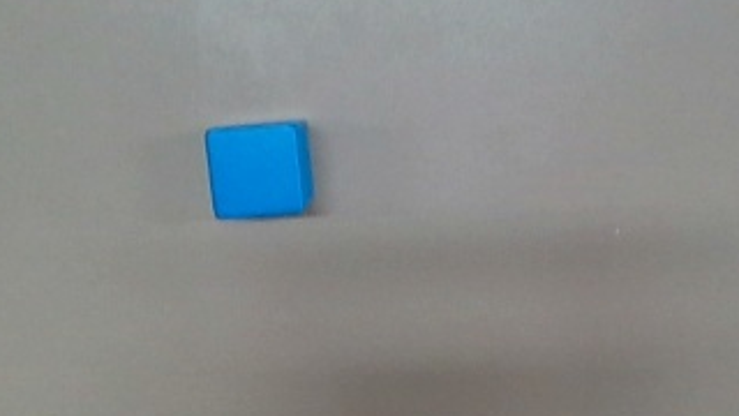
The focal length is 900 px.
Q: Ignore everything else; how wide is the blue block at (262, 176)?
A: 2.2 in
